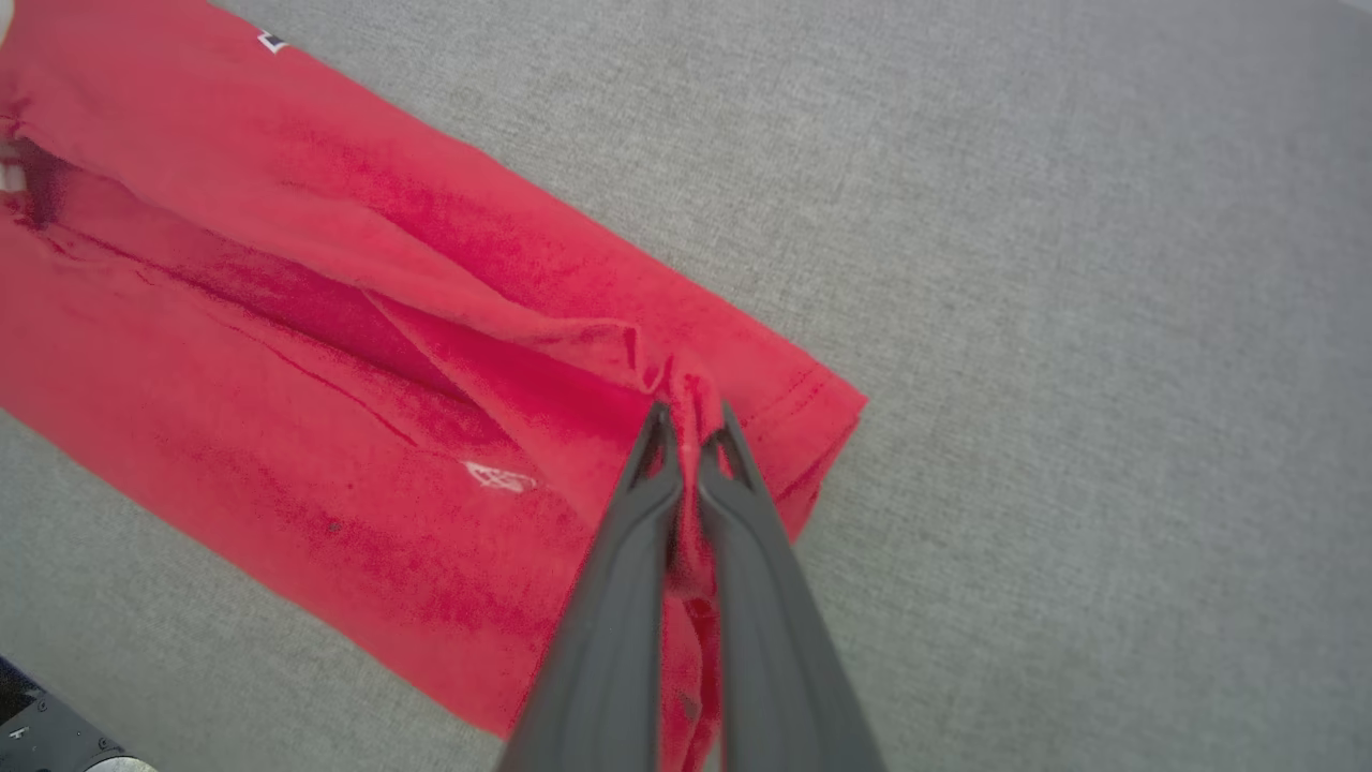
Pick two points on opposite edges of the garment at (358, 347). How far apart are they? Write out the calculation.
Real size ≈ 14.8 cm
Opposite edges: (229, 559), (478, 152)
Apparent size = √((478 - 229)² + (559 - 152)²) = 477 px
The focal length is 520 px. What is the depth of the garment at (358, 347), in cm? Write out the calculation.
Depth = focal length × real size / apparent size = 520 × 14.8 / 477 = 16.1 cm
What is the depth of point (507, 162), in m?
0.18
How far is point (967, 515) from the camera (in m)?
0.15
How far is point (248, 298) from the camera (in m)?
0.16
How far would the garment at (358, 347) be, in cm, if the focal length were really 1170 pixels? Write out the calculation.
Depth = focal length × real size / apparent size = 1170 × 14.8 / 477 = 36.3 cm
